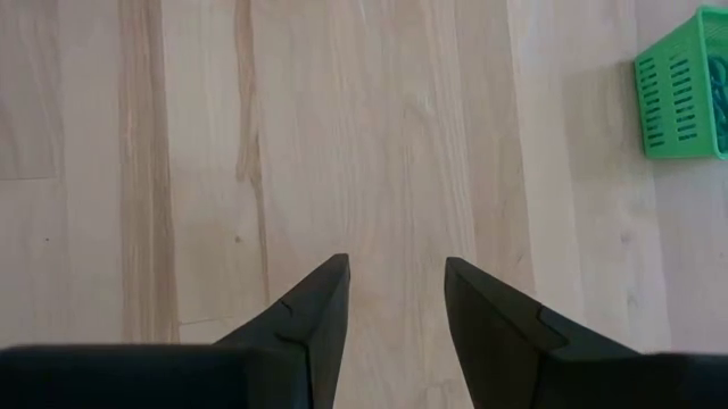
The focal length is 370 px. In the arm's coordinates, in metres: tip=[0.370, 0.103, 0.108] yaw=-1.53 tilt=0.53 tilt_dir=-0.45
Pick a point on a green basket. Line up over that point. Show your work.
Green basket: at (671, 66)
Where the gripper would land: (331, 257)
Error right in the picture ≈ 0.260 m
Error up in the picture ≈ 0.146 m
Picture right, in the arm's axes = (cos(yaw), sin(yaw)) = (cos(-1.53), sin(-1.53)) = (0.041, -0.999)
Picture up, in the arm's axes = (-sin(yaw), cos(yaw)) = (0.999, 0.041)
Move = error right * picture right + error up * picture up = 0.260 * (0.041, -0.999) + 0.146 * (0.999, 0.041) = (0.157, -0.254) m
Goal = tip + move = (0.370, 0.103) + (0.157, -0.254) = (0.527, -0.151) m
Length of the move = sqrt(0.157^2 + (-0.254)^2) = 0.299 m
Lined up already (within 0.02 m)? 0.299 >= 0.02, so no
